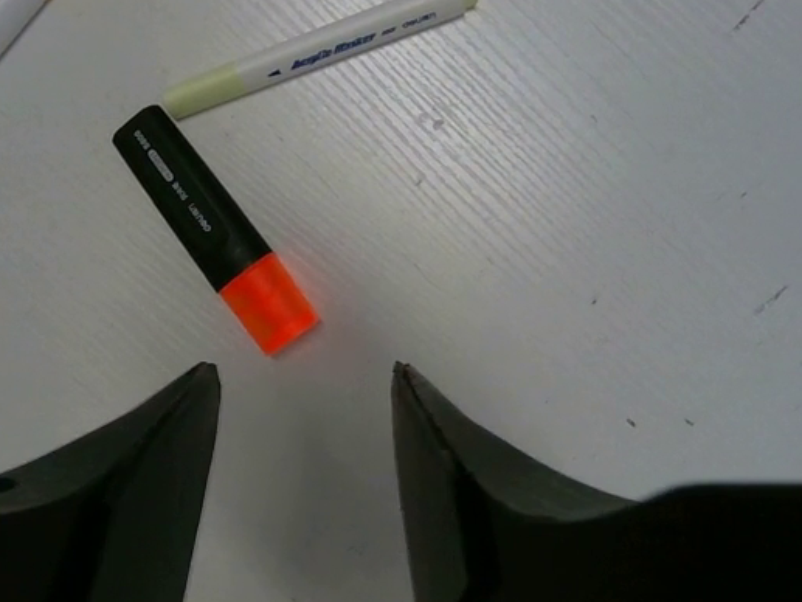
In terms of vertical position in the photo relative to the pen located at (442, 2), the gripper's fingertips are further down.
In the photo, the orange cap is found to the left of the gripper.
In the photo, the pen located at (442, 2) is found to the right of the gripper.
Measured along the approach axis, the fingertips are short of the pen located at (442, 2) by 6 in.
